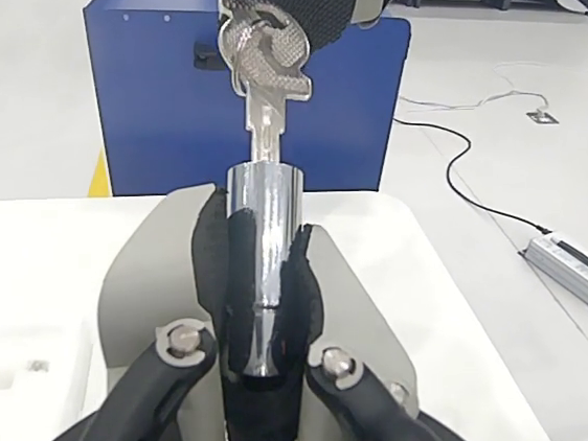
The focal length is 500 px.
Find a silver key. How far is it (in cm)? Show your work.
Location: (266, 48)
Endpoints: (233, 77), (305, 73)
Span in pixels = sqrt((305 - 233)**2 + (77 - 73)**2) = 72 px
True span ~ 2.1 cm
Distance from the camera = focal length * true span / span in pixels = 500 * 2.1 / 72 = 14.6 cm
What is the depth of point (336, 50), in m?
0.63
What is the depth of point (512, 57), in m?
3.12
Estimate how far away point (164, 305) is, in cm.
9.7
